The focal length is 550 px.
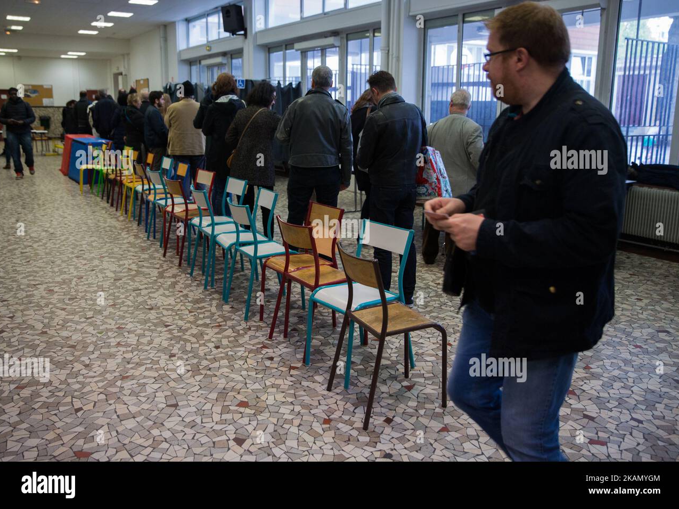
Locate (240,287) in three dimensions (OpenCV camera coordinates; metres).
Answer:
(-0.79, 0.27, 4.38)

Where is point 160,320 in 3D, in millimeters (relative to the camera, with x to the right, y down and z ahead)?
(-1210, 443, 3696)

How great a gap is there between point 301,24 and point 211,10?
4420 mm

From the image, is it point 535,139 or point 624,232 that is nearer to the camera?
point 535,139

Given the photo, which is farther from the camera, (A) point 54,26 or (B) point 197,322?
(A) point 54,26

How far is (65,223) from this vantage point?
262 inches

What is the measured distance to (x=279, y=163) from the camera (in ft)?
36.2

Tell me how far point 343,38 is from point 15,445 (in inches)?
346

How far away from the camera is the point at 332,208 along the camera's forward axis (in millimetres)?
3393

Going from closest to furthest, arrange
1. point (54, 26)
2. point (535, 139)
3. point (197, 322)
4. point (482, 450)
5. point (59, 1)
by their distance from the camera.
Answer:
1. point (535, 139)
2. point (482, 450)
3. point (197, 322)
4. point (59, 1)
5. point (54, 26)

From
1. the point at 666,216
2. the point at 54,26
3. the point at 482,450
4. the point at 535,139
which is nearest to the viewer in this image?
the point at 535,139

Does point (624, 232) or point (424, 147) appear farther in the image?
point (624, 232)

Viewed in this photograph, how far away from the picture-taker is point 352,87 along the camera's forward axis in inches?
385

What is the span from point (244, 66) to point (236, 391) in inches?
424

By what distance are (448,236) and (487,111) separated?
615 cm

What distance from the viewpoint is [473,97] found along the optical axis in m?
7.42

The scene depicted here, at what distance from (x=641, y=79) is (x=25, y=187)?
9.28 m

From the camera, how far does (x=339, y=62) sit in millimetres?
9836

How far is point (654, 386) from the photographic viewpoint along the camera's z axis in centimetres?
284

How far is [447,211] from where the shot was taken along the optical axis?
159cm

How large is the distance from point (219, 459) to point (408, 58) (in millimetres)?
6887

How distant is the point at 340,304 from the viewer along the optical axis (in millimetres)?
2789
